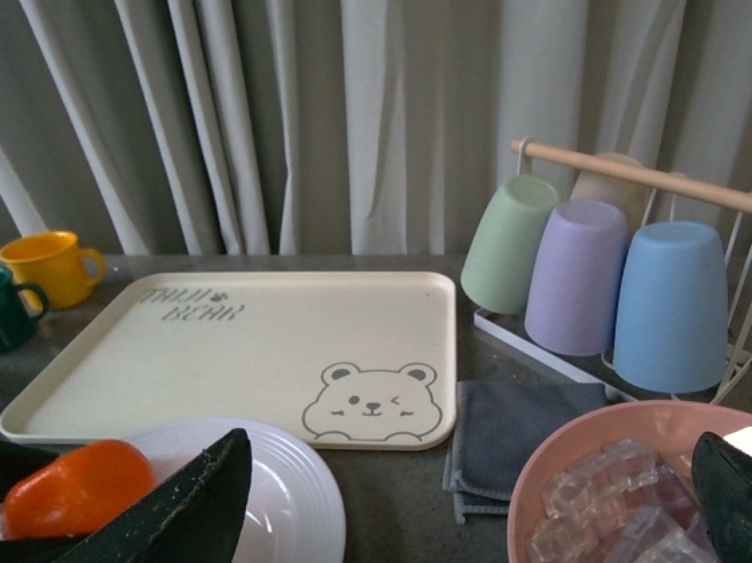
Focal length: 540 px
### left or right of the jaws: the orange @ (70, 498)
I'd say left.

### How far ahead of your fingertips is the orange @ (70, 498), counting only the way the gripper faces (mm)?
120 mm ahead.

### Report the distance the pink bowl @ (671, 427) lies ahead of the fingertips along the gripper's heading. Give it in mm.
Approx. 160 mm.

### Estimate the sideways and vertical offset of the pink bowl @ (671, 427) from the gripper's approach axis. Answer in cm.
The gripper should go 13.1 cm to the right and 13.3 cm down.

